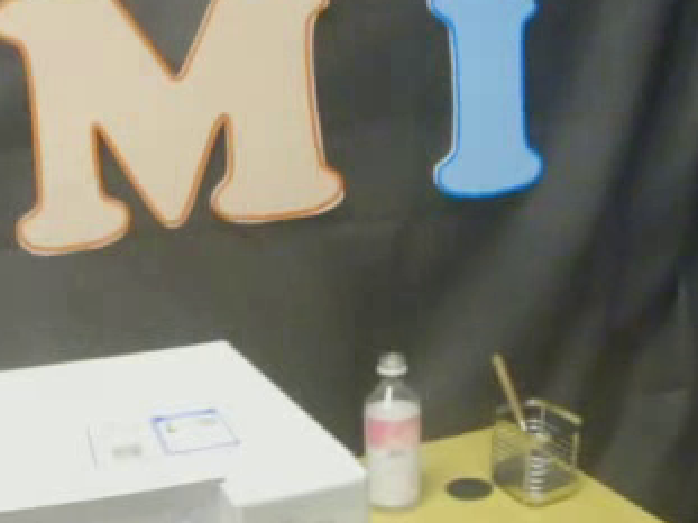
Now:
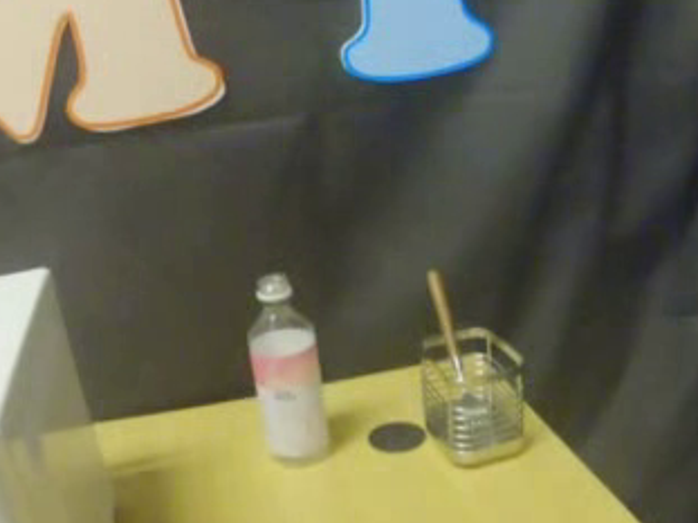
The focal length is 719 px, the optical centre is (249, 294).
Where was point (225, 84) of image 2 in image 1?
[344, 191]
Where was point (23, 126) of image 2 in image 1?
[172, 212]
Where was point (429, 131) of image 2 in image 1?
[489, 238]
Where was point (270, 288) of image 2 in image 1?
[389, 364]
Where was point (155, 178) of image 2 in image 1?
[271, 266]
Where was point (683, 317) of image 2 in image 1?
[661, 390]
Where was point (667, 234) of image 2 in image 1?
[653, 323]
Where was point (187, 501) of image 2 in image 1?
out of view
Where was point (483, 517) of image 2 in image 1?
out of view
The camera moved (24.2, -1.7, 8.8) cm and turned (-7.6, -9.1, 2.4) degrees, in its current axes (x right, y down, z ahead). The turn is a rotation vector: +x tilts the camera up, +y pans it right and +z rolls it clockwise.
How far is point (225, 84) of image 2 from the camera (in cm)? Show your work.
Match in image 1: (344, 191)
Lens distortion: too large to triangulate
Estimated depth ≈ 65.3 cm
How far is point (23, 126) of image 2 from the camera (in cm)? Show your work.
Match in image 1: (172, 212)
Lens distortion: too large to triangulate
Estimated depth ≈ 64.6 cm
